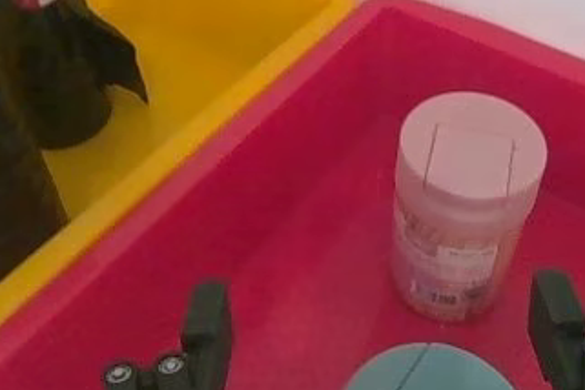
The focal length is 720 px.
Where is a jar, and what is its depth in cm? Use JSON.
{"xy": [471, 157], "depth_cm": 23.7}
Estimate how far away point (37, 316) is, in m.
0.20
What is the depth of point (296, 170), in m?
0.30
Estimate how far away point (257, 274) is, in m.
0.29
